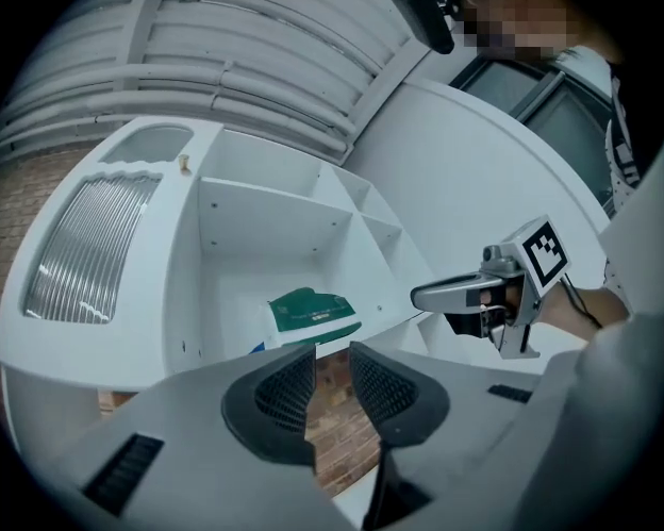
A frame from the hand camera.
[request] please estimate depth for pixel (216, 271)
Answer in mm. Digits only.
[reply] 388
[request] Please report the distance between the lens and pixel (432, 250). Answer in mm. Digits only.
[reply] 847
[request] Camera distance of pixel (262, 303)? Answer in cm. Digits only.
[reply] 41.9
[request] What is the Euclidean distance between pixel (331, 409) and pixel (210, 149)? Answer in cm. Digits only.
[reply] 77.9
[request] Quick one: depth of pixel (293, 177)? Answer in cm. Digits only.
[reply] 59.8
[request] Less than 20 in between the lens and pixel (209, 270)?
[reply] Yes
